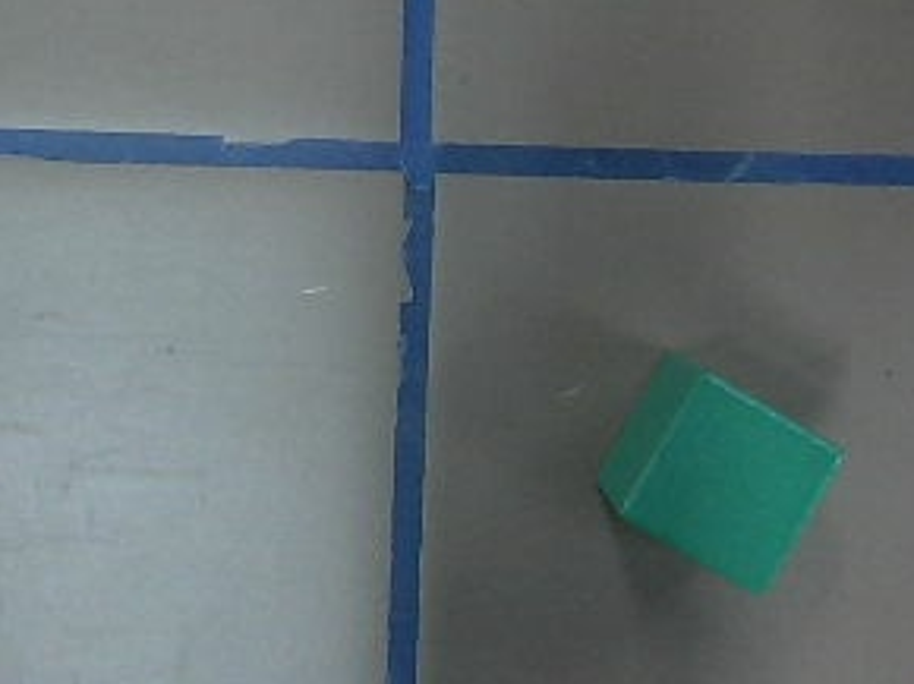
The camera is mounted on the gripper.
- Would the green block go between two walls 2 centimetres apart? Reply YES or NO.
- NO
